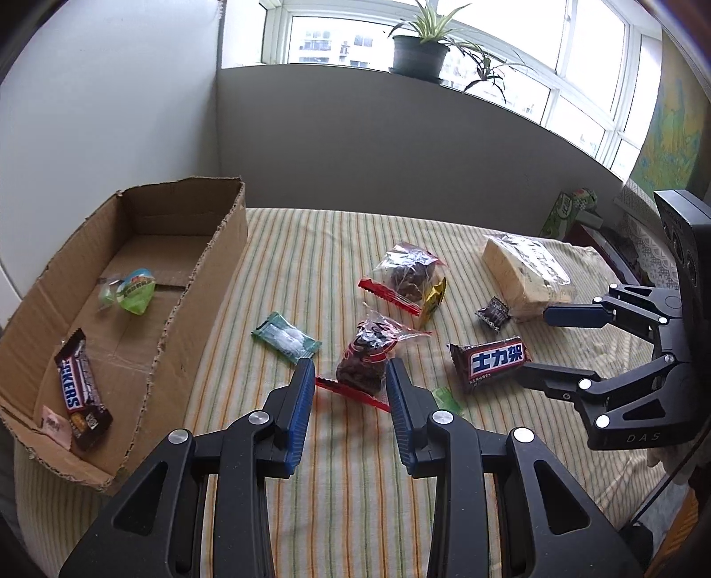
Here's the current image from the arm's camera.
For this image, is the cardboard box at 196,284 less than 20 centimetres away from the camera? yes
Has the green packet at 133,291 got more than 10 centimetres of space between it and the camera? yes
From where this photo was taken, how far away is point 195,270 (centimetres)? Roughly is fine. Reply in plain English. About 13 centimetres.
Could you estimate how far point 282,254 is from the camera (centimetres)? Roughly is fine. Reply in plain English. I'd estimate 25 centimetres.
